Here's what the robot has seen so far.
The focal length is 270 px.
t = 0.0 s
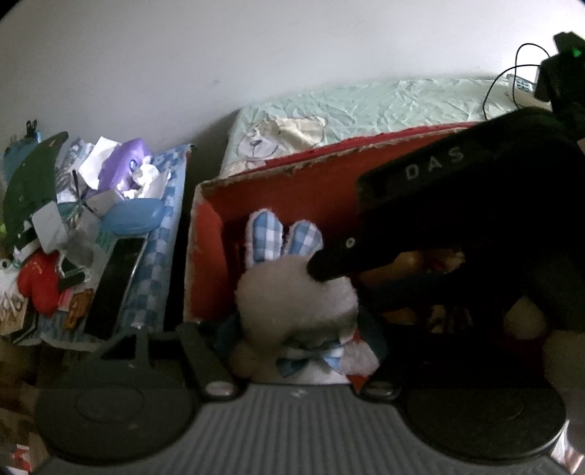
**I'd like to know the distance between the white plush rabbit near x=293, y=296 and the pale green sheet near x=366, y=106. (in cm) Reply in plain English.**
The distance from the white plush rabbit near x=293, y=296 to the pale green sheet near x=366, y=106 is 40.6 cm.

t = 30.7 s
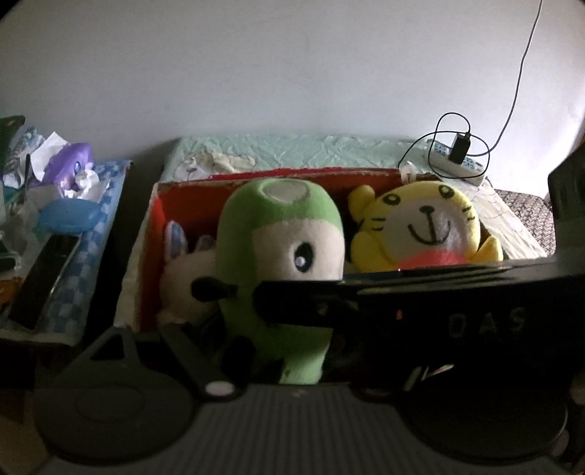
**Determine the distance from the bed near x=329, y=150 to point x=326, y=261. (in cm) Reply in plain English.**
Between the bed near x=329, y=150 and point x=326, y=261, the distance is 46.8 cm.

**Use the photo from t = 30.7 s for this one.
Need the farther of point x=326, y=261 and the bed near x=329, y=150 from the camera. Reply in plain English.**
Out of point x=326, y=261 and the bed near x=329, y=150, the one further from the camera is the bed near x=329, y=150.

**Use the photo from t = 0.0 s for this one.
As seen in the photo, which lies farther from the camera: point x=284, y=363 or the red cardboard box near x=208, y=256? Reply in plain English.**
Given point x=284, y=363 and the red cardboard box near x=208, y=256, the farther one from the lens is the red cardboard box near x=208, y=256.

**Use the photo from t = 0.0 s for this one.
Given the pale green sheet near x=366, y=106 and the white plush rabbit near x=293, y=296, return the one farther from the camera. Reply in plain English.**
Looking at the pale green sheet near x=366, y=106 and the white plush rabbit near x=293, y=296, the one further back is the pale green sheet.

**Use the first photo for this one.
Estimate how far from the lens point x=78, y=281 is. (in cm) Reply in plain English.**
The camera depth at point x=78, y=281 is 31.9 cm.

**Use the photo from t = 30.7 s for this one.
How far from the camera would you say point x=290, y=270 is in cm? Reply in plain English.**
From where the picture was taken, point x=290, y=270 is about 11.8 cm away.

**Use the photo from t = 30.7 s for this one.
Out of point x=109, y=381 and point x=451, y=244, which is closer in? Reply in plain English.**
Between point x=109, y=381 and point x=451, y=244, the one that comes first in depth is point x=109, y=381.

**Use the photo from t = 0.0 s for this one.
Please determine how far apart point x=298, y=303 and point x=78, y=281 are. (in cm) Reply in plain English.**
In the real scene, point x=298, y=303 and point x=78, y=281 are separated by 40.7 cm, point to point.

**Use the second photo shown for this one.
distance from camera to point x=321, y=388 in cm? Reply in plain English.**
From the lens, point x=321, y=388 is about 6.0 cm away.

